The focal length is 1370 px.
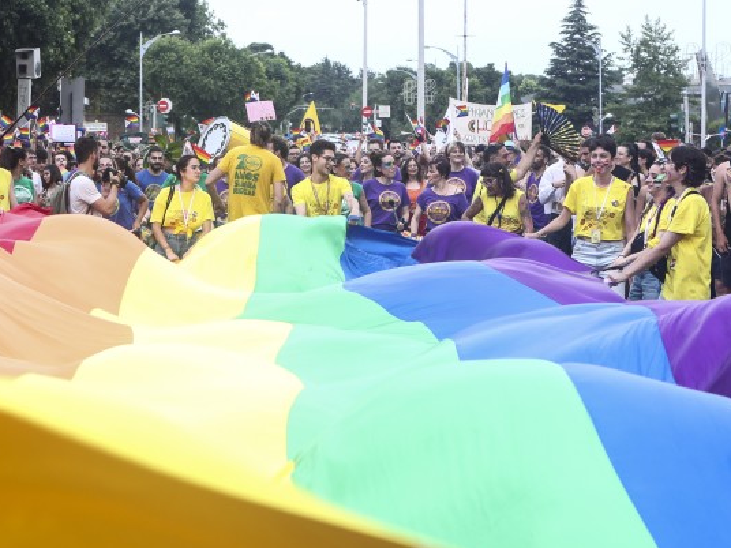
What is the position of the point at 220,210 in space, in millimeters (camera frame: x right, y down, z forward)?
(-1943, -848, 18179)

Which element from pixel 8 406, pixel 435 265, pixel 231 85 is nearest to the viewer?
pixel 8 406

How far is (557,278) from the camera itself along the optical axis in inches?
315

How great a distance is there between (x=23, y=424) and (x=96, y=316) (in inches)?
208

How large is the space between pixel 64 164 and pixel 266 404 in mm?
14035

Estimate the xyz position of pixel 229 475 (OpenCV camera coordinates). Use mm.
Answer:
(-251, 371, 2533)

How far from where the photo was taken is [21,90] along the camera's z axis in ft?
96.2

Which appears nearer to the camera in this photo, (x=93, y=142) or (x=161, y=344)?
(x=161, y=344)

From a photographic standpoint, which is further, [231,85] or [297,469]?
[231,85]

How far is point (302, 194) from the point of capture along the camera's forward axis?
1291cm

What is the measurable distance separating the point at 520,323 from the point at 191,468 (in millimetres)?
4331

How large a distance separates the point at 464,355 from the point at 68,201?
6743 mm

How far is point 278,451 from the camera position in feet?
15.2

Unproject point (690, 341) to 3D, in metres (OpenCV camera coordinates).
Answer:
(1.40, 0.29, 6.02)

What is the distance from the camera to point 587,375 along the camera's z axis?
3.94 meters

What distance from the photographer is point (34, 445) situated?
2.51 meters

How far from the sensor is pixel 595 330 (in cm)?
635

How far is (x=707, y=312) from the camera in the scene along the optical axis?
241 inches

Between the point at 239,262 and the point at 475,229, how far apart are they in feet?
5.63

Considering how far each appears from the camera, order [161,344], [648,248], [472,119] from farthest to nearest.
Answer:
[472,119] > [648,248] > [161,344]

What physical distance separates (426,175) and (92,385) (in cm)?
1498

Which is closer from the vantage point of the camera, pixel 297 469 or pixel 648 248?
pixel 297 469

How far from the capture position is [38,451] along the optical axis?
252 centimetres
